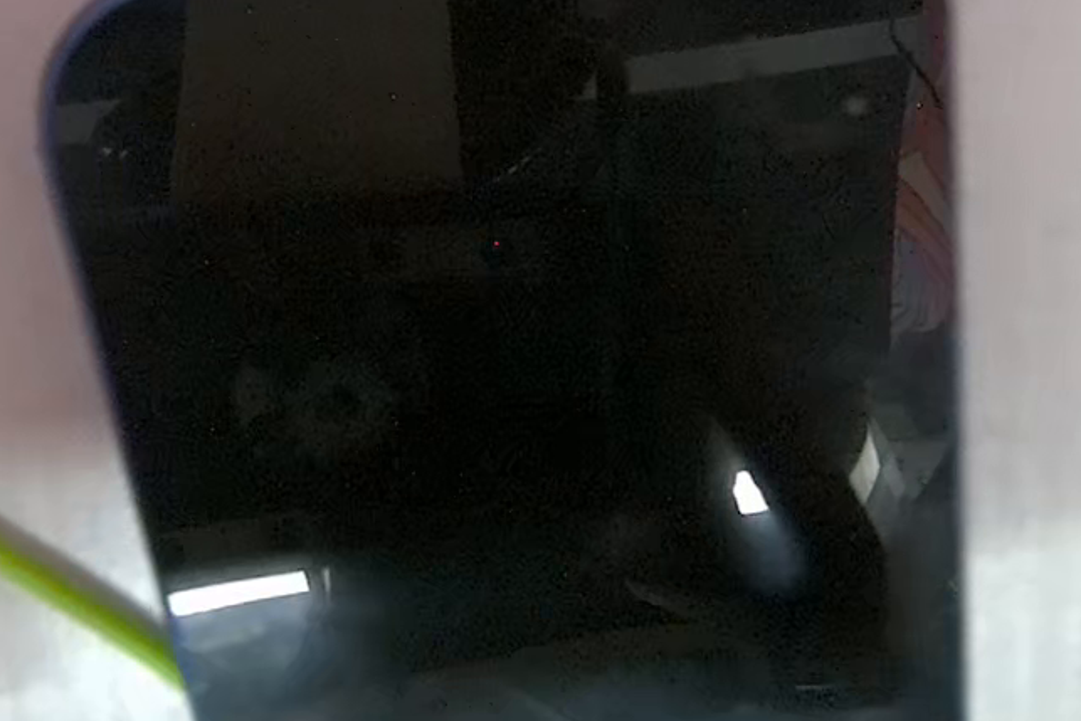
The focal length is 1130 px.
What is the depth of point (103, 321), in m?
0.094
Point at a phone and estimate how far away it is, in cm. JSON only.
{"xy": [506, 184], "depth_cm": 9.4}
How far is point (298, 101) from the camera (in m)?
0.091
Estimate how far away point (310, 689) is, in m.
0.105
